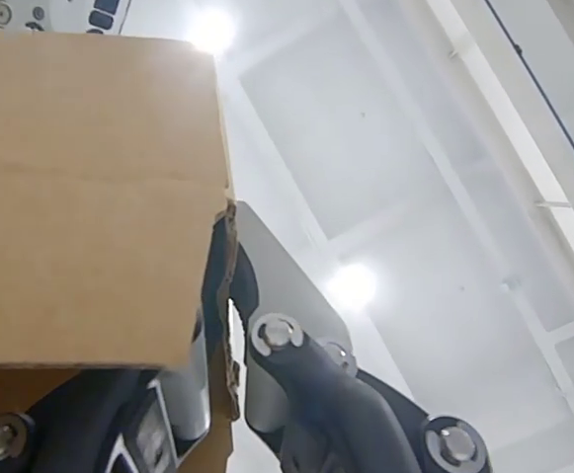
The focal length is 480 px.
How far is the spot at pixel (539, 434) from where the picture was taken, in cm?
~762 cm.
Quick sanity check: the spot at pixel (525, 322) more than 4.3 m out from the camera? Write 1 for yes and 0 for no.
1
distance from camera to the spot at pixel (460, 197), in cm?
~733 cm.
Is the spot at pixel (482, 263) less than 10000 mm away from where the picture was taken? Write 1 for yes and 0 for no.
1
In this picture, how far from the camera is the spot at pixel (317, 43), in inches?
~290 in.
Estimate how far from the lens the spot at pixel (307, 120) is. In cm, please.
~766 cm.
